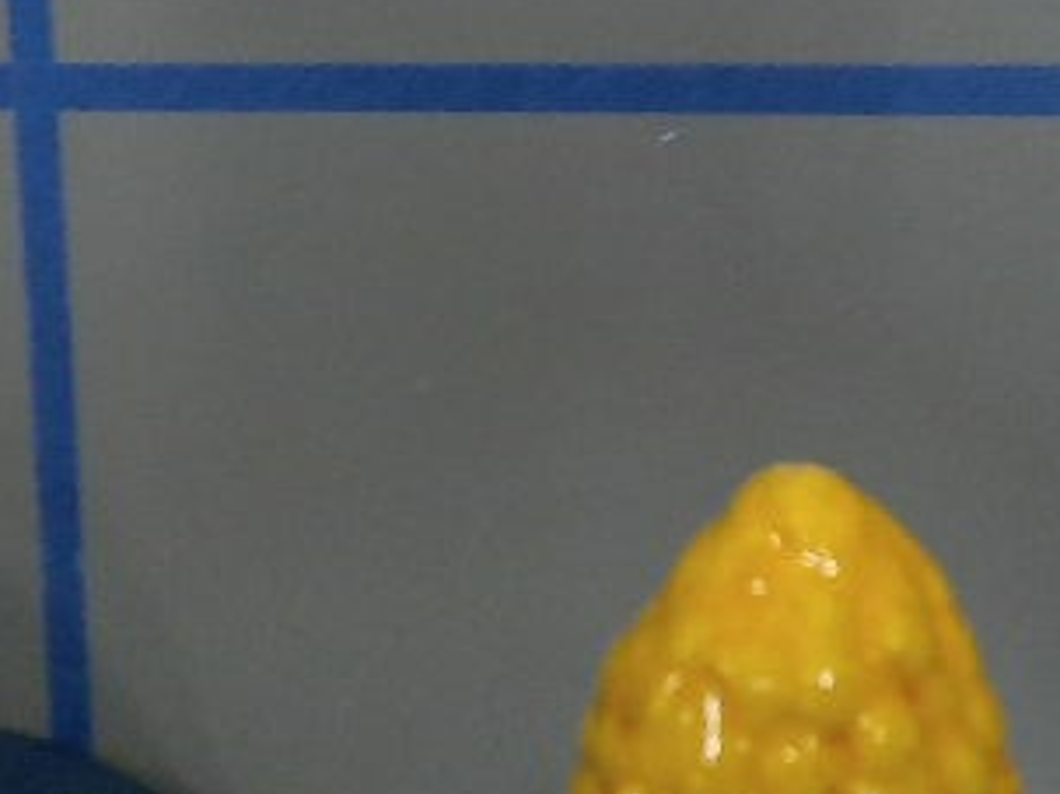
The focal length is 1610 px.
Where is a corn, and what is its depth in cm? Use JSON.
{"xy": [806, 767], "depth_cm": 14.4}
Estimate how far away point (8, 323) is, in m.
0.333
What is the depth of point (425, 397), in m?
0.321
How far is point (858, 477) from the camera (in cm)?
31.0
